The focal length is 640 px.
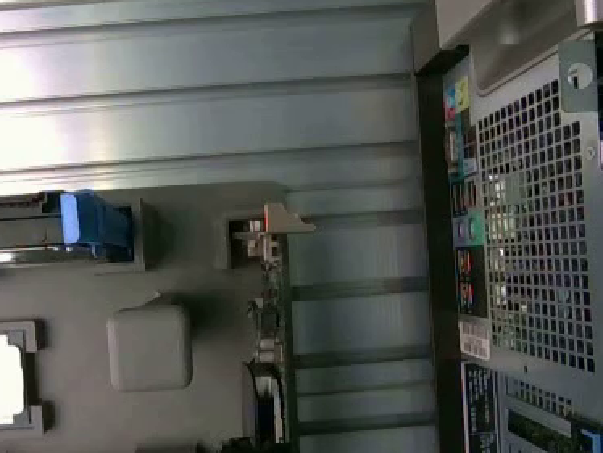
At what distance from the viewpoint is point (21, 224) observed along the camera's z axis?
8.03 inches

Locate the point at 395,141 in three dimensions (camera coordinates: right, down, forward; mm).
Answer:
(53, -48, 379)

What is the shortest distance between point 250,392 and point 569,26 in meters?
0.193

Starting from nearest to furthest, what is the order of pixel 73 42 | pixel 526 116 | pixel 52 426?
1. pixel 526 116
2. pixel 52 426
3. pixel 73 42

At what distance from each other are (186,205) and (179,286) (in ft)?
0.151

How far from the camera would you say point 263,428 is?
0.281 metres

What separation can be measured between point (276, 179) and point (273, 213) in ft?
0.425

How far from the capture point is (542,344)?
0.905 ft

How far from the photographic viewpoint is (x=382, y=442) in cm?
37.0

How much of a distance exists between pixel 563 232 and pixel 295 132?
164 millimetres

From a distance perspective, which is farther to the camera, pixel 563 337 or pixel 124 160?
pixel 124 160

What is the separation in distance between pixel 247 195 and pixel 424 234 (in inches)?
4.00

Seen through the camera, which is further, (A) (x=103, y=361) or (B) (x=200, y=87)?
(B) (x=200, y=87)

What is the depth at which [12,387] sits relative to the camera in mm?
324

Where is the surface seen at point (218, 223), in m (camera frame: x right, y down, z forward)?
(-0.043, -0.002, 0.326)

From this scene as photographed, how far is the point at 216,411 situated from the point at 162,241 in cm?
10.3

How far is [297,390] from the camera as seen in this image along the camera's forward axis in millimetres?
367

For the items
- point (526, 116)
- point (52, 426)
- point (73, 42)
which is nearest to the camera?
point (526, 116)

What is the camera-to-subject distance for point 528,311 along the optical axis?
28.8 cm

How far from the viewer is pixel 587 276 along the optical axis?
0.804 ft

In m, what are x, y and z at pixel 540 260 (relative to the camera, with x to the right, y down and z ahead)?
(0.098, 0.015, 0.277)

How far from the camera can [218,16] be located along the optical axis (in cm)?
37.1

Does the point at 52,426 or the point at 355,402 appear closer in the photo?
the point at 52,426
